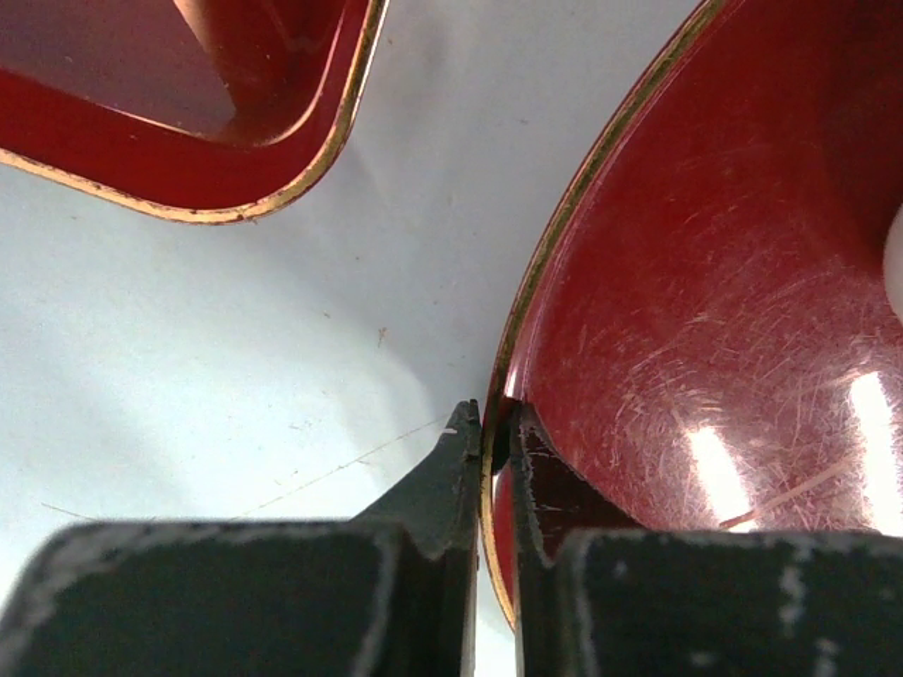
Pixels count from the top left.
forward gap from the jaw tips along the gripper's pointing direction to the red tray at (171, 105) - 0.027 m.
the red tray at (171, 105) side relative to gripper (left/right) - Left.
